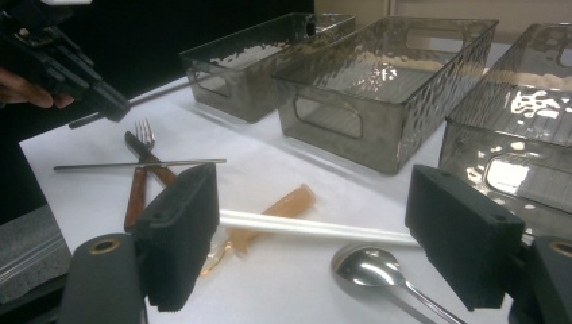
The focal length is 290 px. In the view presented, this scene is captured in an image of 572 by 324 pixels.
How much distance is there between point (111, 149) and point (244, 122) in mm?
185

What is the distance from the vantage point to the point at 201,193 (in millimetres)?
81

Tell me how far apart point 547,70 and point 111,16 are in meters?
1.215

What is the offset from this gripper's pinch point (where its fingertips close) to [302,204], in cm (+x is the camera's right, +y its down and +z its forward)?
(0.6, 3.0, 13.9)

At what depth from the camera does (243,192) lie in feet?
0.955

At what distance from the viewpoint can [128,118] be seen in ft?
1.543

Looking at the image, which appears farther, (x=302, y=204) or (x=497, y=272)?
(x=302, y=204)

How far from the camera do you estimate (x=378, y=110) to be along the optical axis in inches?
9.65

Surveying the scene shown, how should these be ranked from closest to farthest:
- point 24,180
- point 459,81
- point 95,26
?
1. point 459,81
2. point 95,26
3. point 24,180

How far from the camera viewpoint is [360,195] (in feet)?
0.874

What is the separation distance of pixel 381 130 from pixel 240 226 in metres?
0.143

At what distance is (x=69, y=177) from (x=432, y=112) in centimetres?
42.2

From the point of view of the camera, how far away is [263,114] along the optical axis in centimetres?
40.4

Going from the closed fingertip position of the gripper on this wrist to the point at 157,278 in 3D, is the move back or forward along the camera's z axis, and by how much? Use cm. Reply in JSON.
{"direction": "back", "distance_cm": 4.6}

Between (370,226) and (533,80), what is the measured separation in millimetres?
310

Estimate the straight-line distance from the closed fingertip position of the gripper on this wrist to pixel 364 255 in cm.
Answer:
12.4

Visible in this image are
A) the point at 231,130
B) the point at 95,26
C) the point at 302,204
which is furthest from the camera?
the point at 95,26

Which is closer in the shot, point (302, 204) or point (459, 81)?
point (302, 204)

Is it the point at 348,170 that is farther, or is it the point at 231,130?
the point at 231,130

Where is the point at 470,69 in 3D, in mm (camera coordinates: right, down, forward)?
(217, -109, 343)

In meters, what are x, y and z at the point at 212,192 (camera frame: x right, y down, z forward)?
(-0.022, 0.009, 0.090)

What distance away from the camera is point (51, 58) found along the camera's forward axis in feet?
0.972

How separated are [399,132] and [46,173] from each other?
16.60 inches

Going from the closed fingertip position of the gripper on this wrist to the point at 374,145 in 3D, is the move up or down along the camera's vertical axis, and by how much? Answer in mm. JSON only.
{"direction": "up", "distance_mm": 22}

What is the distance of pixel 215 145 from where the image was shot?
14.54 inches

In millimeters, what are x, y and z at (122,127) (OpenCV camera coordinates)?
(-249, -53, 444)

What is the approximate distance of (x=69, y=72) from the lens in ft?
0.993
